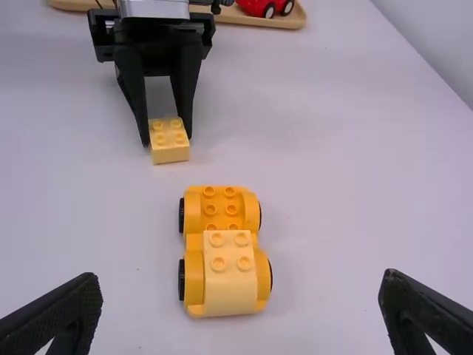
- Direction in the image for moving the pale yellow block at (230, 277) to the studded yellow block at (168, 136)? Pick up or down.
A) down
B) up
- B) up
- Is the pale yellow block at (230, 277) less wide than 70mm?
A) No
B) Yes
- B) Yes
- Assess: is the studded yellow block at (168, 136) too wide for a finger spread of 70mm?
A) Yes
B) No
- B) No
